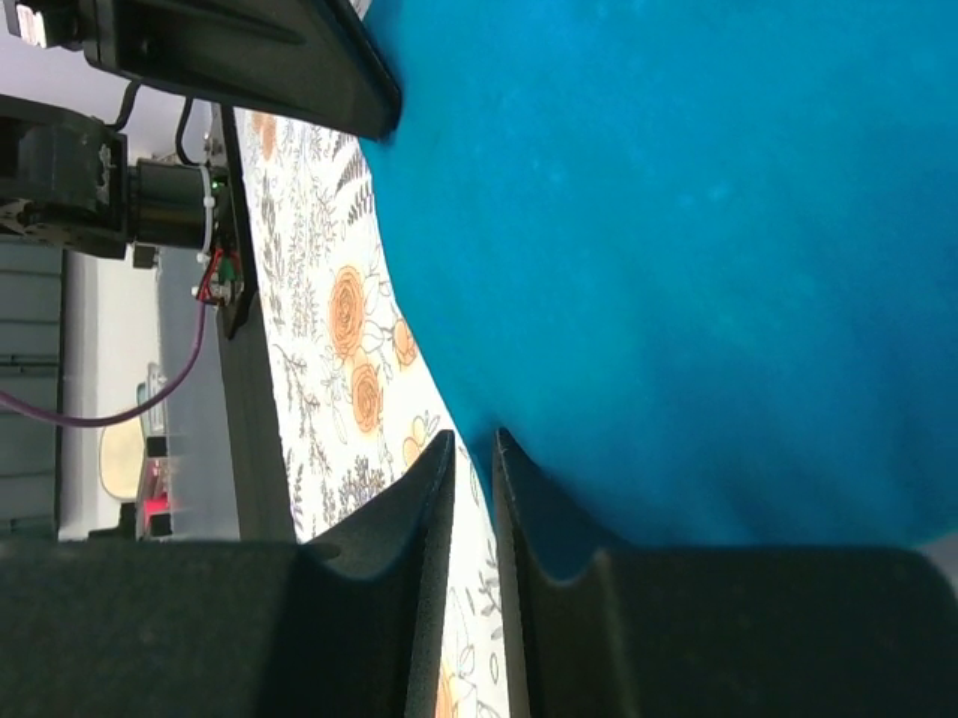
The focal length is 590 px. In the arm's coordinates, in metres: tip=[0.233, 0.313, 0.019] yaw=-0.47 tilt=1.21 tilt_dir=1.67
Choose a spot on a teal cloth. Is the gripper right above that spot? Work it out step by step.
Teal cloth: pixel (669, 216)
Going straight down, the gripper lands at: (498, 439)
Offset right in the picture ≈ 0.057 m
Offset up in the picture ≈ 0.046 m
Picture right, in the arm's axes = (cos(yaw), sin(yaw)) = (cos(-0.47), sin(-0.47)) = (0.892, -0.453)
Picture up, in the arm's axes = (-sin(yaw), cos(yaw)) = (0.453, 0.892)
Move = offset right * picture right + offset up * picture up = 0.057 * (0.892, -0.453) + 0.046 * (0.453, 0.892) = (0.072, 0.015) m
Goal = tip + move = (0.233, 0.313) + (0.072, 0.015) = (0.305, 0.328) m
Length of the move = sqrt(0.072^2 + 0.015^2) = 0.074 m
Lined up (within 0.02 m)? 0.074 >= 0.02, so no
